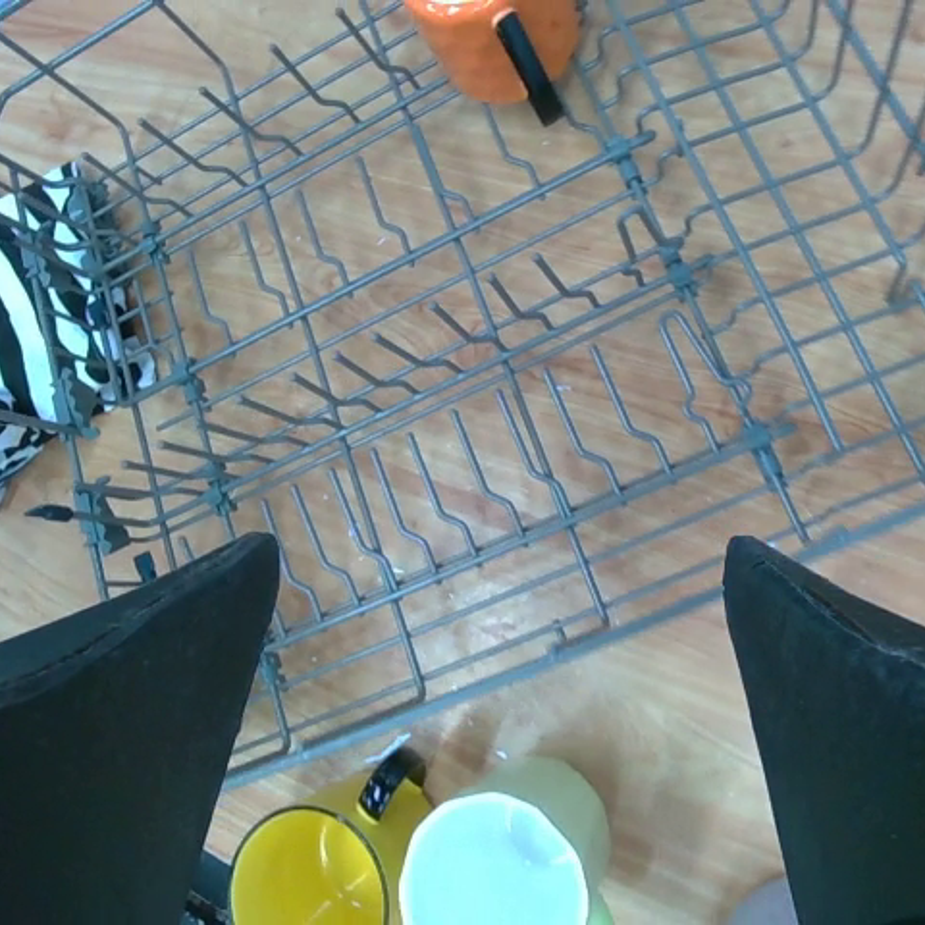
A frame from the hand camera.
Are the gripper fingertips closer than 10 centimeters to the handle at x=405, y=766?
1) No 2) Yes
1)
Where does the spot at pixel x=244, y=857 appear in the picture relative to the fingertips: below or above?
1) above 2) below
2)
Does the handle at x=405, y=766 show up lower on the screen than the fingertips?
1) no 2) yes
2)
